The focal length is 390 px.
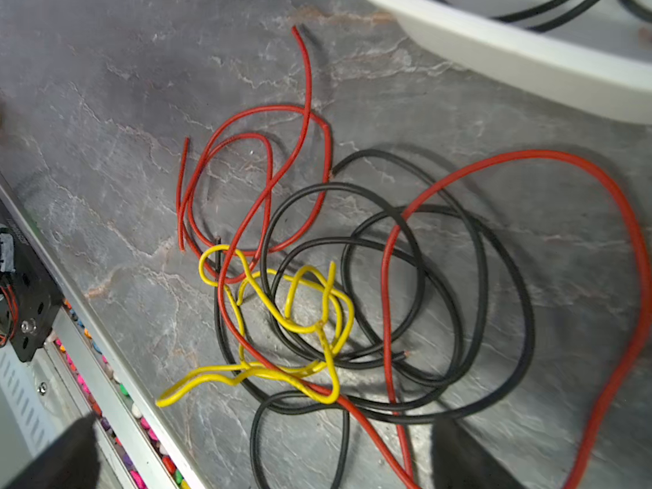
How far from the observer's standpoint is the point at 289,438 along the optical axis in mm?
212

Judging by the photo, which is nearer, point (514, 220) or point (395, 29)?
point (514, 220)

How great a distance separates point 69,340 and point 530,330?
0.320 meters

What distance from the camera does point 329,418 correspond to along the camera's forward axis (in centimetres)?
20.3

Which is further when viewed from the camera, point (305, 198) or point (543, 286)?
point (305, 198)

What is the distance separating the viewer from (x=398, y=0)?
0.128m

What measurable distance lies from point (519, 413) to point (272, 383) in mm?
114

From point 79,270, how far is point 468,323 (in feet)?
0.938

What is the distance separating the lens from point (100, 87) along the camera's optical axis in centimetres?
29.6

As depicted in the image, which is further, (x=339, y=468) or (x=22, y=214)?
(x=22, y=214)

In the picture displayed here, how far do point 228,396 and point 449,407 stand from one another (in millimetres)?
120

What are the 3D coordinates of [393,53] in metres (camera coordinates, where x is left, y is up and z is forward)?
(-0.032, 0.090, 0.197)

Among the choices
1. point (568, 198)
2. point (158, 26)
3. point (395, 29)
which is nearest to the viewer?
point (568, 198)

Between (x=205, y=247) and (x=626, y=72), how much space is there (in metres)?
0.207

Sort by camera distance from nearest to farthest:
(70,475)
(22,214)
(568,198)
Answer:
(70,475)
(568,198)
(22,214)

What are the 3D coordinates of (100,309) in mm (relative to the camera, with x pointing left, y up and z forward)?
(174, -47, 281)

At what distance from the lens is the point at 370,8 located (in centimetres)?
20.3

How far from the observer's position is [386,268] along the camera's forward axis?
174 millimetres

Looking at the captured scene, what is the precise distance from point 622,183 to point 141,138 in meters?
0.274

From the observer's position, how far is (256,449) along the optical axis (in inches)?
8.63

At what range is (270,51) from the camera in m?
0.227

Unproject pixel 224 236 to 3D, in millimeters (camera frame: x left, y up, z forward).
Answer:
(63, 5, 235)

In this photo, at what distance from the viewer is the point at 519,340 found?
173 millimetres
